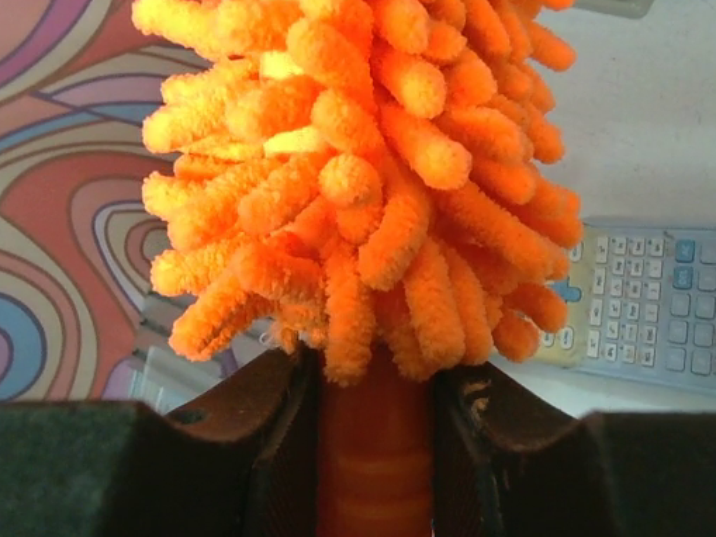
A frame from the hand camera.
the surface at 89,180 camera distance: 0.480 meters
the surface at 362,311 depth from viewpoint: 0.096 meters
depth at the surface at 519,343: 0.112 meters
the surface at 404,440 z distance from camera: 0.106 meters
